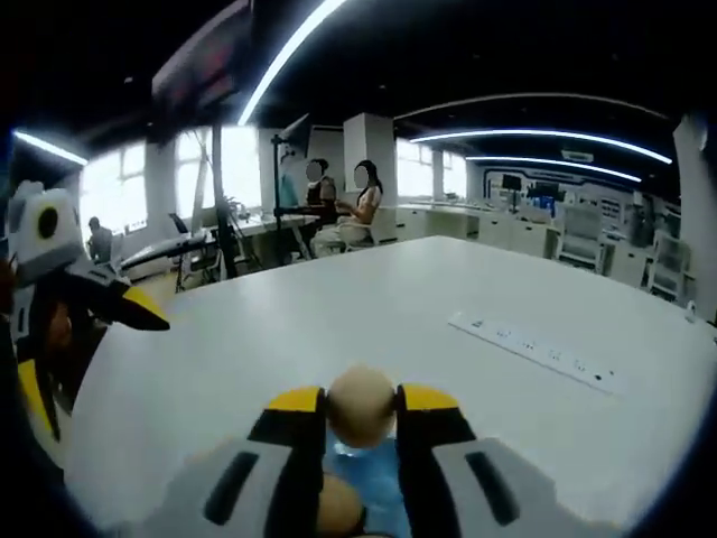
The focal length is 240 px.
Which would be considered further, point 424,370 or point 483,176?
point 483,176

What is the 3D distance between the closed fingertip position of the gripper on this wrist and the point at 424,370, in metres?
0.126

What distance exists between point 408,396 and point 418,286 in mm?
374

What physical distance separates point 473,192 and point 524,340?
643.5 centimetres

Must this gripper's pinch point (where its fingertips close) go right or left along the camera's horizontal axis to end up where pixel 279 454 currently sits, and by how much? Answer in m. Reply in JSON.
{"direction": "left", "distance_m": 0.035}

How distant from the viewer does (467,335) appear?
11.20 inches

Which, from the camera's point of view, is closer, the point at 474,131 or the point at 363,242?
the point at 363,242

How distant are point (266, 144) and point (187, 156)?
155.6 cm

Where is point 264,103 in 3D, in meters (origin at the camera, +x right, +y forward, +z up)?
(-1.639, 2.931, 2.941)

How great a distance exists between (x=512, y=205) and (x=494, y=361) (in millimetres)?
5716

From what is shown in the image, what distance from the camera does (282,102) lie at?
3038 mm

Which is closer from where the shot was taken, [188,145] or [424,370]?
[424,370]

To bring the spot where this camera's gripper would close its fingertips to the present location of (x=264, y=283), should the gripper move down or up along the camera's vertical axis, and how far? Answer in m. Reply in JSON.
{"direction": "up", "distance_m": 0.043}

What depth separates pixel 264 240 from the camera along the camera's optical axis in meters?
2.020

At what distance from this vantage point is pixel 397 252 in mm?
709

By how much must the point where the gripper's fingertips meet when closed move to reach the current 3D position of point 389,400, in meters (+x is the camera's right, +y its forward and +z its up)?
(0.002, -0.024, -0.005)

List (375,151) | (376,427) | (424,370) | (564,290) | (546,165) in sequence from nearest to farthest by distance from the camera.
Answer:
(376,427) → (424,370) → (564,290) → (375,151) → (546,165)

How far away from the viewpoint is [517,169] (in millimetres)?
4913

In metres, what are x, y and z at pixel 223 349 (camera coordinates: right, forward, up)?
(-0.183, 0.263, -0.095)

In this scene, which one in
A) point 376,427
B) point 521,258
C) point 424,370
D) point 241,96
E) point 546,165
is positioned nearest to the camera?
point 376,427

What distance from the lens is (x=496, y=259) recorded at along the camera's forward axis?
2.071 ft

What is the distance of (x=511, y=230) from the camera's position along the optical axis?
78.39 inches

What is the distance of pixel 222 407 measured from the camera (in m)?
0.173

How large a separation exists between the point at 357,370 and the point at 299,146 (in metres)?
1.725

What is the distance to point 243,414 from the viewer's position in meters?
0.171

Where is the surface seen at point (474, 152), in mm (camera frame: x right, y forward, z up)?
(3060, 5223, 3379)

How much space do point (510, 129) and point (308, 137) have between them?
4198 millimetres
